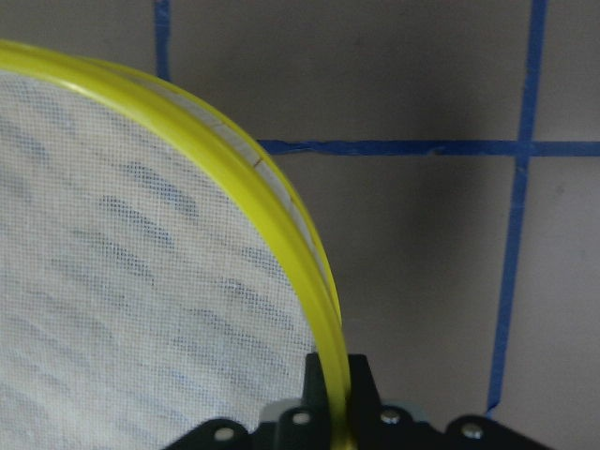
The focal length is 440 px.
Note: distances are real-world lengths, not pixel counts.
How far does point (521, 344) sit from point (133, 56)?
0.33m

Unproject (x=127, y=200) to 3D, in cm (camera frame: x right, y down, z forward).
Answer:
(-5.7, -0.8, 14.3)

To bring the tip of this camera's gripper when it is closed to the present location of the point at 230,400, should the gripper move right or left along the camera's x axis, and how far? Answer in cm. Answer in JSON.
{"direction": "left", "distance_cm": 3.8}

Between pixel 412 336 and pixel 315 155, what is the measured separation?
148 millimetres

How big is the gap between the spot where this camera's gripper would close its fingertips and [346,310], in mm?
154

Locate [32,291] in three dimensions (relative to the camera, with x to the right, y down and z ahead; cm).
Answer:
(-9.6, 2.4, 15.5)

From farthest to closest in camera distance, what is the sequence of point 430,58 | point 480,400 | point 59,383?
point 480,400, point 430,58, point 59,383

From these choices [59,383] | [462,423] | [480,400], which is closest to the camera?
[462,423]

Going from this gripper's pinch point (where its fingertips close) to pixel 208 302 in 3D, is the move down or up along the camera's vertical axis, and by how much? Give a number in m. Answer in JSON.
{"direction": "up", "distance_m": 0.031}

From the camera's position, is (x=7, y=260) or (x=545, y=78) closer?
(x=7, y=260)

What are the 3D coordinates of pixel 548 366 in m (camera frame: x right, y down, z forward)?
(0.182, 0.104, 0.321)

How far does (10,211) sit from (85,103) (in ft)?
0.16

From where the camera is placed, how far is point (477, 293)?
12.20 inches

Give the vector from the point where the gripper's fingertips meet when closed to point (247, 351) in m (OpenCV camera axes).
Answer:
(-0.031, -0.013, -0.007)

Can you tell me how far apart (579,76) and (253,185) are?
268 mm

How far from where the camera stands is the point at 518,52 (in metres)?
0.28

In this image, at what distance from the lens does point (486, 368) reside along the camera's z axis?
32.2cm

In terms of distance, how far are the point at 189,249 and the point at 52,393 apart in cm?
8.3

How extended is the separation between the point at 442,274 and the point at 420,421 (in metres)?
0.20

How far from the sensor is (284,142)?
0.946ft

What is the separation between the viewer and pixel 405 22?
0.898 feet

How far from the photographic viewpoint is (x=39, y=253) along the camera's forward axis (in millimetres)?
152

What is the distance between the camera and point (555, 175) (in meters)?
0.29

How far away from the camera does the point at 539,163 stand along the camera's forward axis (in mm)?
291

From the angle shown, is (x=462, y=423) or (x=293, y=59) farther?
(x=293, y=59)

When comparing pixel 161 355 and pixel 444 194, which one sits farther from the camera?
pixel 444 194

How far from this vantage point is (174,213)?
143mm
